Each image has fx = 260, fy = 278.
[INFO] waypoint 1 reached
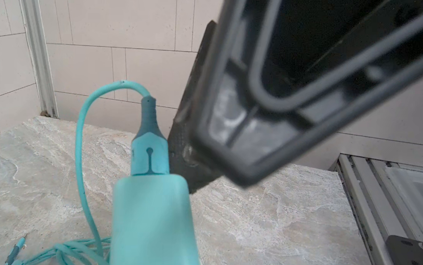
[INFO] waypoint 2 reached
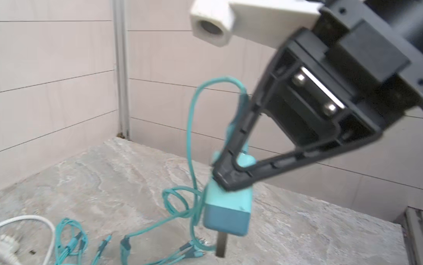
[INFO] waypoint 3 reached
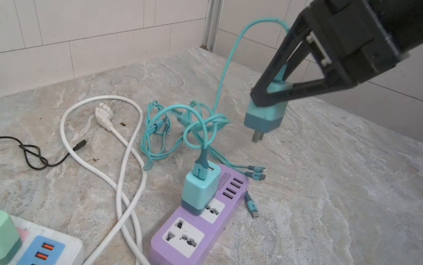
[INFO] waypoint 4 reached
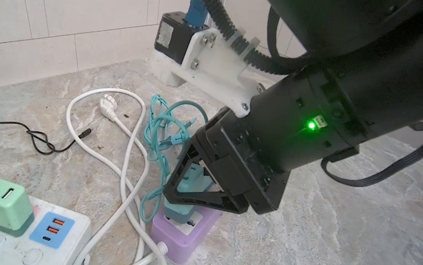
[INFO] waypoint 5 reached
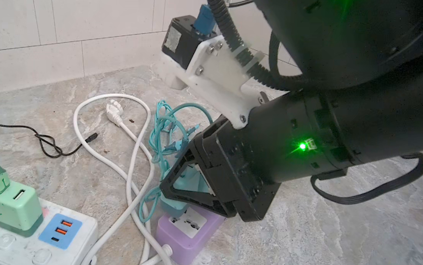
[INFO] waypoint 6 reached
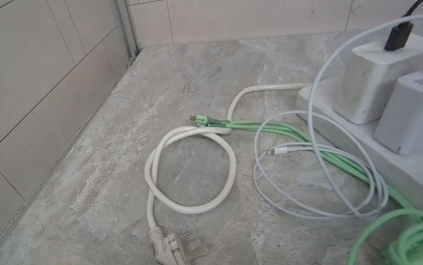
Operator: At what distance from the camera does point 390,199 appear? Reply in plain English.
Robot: Estimated at 25.2 centimetres.
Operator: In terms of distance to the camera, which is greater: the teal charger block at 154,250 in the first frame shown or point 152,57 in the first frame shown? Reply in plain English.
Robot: I'd go with point 152,57 in the first frame shown.
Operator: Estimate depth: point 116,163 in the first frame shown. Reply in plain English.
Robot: Estimated at 46.5 centimetres.
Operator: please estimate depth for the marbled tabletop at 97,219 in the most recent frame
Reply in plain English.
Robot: 24.6 centimetres.
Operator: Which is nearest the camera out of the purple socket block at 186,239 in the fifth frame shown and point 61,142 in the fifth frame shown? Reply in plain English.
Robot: the purple socket block at 186,239 in the fifth frame shown
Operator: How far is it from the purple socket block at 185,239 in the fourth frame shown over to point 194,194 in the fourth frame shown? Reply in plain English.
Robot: Best guess: 6.8 centimetres.
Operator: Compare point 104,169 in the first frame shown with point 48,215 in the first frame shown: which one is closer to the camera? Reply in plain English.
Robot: Closer: point 48,215 in the first frame shown
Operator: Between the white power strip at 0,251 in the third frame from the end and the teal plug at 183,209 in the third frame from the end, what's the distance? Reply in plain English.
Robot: Looks like 17.7 centimetres.
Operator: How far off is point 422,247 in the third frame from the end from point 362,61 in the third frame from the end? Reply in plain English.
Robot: 35.2 centimetres or so.
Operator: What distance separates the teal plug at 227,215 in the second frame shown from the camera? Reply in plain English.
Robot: Roughly 16.0 centimetres from the viewpoint.
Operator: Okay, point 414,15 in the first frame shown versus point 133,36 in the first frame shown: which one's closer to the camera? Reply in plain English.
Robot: It looks like point 414,15 in the first frame shown is nearer.
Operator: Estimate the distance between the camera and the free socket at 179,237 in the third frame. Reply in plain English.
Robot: 26.7 centimetres.
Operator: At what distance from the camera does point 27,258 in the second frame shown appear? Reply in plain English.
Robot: About 34.4 centimetres.
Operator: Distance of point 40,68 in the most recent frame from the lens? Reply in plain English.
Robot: Close to 34.7 centimetres.
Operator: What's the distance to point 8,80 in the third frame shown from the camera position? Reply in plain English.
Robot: Roughly 47.7 centimetres.
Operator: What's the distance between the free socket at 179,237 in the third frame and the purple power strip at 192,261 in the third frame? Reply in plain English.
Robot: Straight line: 2.7 centimetres.
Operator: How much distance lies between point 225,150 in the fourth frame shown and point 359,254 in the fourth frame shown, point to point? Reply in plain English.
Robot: Roughly 27.8 centimetres in a straight line.
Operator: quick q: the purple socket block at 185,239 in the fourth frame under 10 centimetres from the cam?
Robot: no
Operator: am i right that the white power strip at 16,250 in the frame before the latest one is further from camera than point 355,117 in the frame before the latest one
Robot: yes
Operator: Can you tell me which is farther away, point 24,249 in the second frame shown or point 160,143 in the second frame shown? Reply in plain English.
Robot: point 160,143 in the second frame shown
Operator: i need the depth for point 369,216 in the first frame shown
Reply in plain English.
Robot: That's 42.3 centimetres.
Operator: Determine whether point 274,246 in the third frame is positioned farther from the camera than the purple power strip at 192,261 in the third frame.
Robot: yes
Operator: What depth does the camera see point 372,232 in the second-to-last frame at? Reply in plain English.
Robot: That's 40.7 centimetres.
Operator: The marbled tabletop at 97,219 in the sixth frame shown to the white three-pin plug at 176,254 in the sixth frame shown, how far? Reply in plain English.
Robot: roughly 10.9 centimetres
